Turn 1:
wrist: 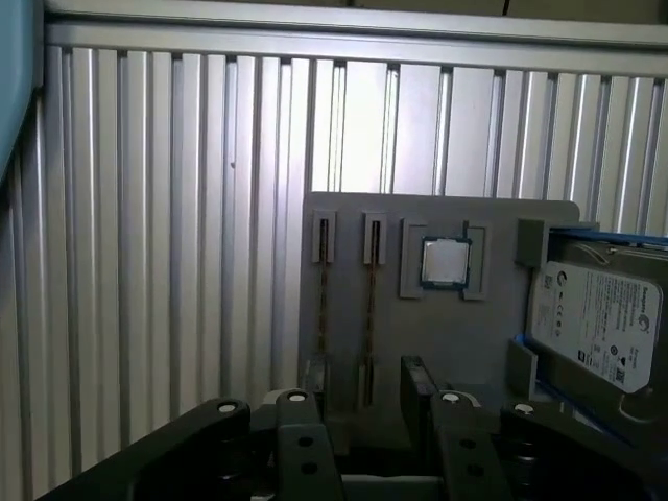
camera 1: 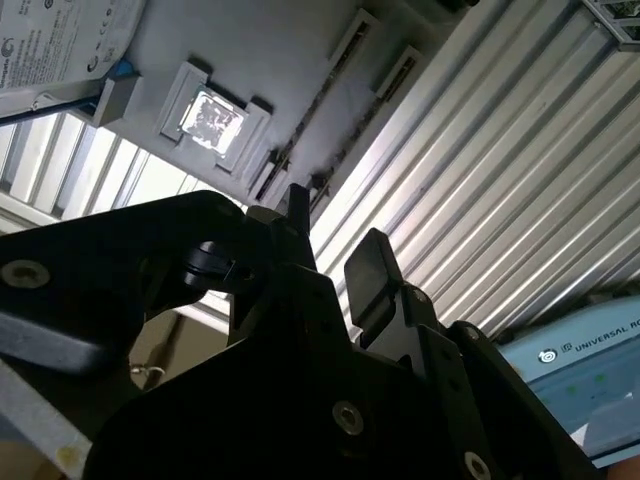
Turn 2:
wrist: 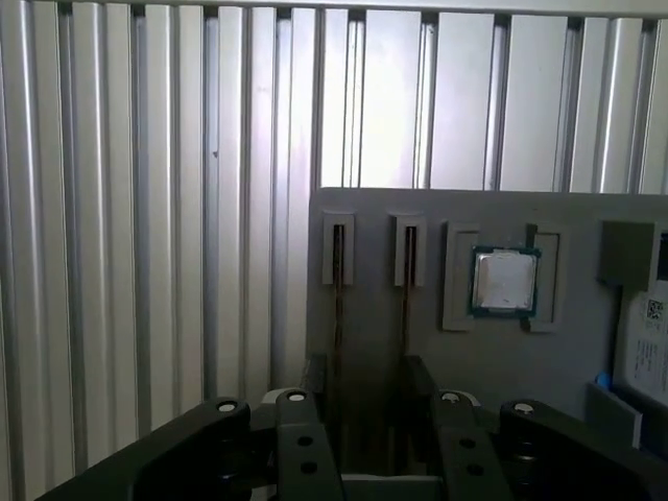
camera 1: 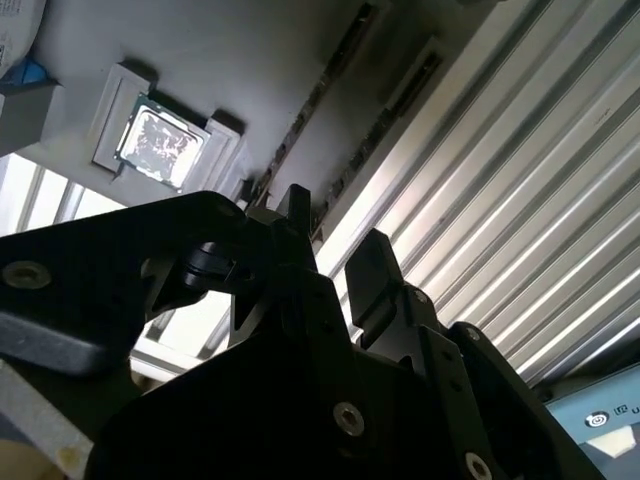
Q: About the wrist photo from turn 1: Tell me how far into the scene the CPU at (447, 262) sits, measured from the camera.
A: about 0.298 metres
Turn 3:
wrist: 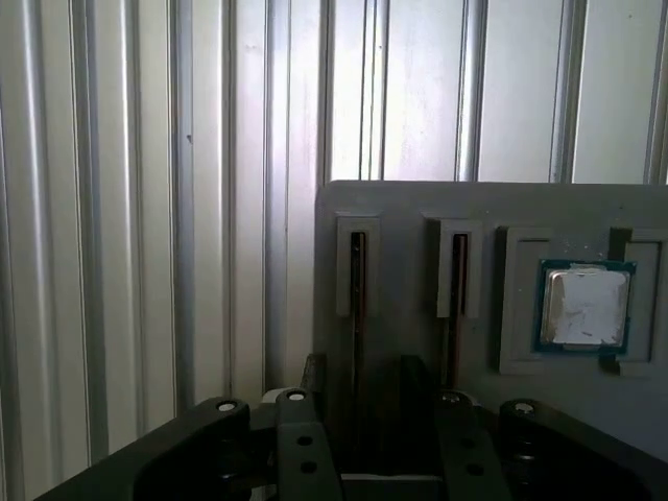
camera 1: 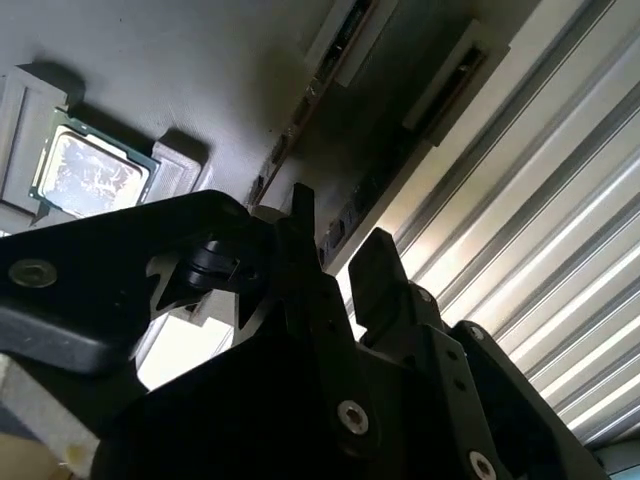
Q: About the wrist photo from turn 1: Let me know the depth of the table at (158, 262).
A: about 0.315 metres
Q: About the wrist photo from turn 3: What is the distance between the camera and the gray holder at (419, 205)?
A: about 0.165 metres
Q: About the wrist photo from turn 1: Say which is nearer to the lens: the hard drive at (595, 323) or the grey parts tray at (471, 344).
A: the hard drive
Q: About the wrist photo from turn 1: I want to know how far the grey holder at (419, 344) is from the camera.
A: about 0.316 metres
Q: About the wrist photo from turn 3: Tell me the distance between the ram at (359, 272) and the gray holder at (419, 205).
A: about 0.040 metres
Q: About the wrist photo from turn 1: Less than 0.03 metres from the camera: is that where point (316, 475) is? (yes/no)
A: no
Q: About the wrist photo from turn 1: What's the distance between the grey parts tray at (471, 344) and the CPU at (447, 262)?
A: about 0.071 metres
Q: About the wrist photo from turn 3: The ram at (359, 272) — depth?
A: about 0.147 metres
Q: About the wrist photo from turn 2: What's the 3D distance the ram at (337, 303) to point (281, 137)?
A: about 0.097 metres
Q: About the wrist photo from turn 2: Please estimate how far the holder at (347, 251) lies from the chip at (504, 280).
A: about 0.085 metres
